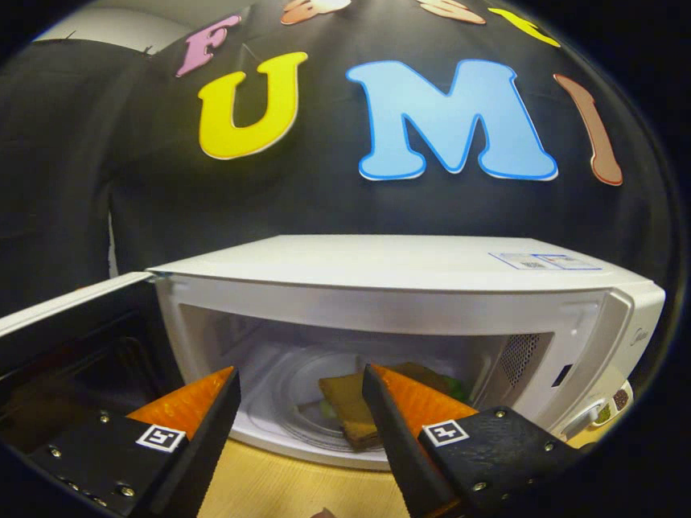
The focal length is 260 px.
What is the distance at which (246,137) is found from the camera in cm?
47.8

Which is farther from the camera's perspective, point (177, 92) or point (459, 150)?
point (177, 92)

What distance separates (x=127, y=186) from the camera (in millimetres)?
587

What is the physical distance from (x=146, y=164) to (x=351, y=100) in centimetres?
60.2

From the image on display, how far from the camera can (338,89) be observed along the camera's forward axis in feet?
1.36

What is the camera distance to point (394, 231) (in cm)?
43.6

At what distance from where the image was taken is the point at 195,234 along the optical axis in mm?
551

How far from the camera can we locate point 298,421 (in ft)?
0.76

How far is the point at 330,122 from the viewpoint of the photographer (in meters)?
0.43

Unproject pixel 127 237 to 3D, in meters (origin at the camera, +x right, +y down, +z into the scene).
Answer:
(-0.676, -0.087, 0.619)

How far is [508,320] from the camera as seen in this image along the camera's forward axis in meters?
0.11

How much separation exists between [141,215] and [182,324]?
65.3 centimetres

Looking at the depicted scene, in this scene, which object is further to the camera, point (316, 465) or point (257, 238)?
point (257, 238)

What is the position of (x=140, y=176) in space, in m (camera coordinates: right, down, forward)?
(-0.590, -0.295, 0.569)

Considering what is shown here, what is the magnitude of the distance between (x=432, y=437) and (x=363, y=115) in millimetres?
504

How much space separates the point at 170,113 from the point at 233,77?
0.769ft

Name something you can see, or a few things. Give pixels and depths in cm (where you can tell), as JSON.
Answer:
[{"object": "microwave", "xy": [390, 289], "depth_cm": 12.3}, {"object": "light door", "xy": [44, 330]}, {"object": "sandwich", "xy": [351, 406]}]

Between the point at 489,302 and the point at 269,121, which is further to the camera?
the point at 269,121
